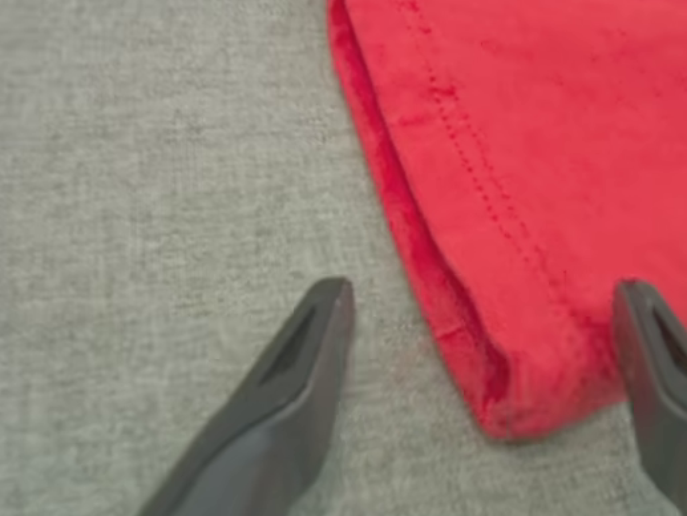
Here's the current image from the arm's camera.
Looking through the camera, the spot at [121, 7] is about 15.1 cm away.
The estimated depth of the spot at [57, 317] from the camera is 10.9 cm.
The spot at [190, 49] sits 14.3 cm from the camera.
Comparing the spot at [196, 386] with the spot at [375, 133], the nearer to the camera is the spot at [196, 386].
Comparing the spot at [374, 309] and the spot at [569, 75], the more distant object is the spot at [569, 75].
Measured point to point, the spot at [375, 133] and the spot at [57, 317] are 6.4 cm apart.
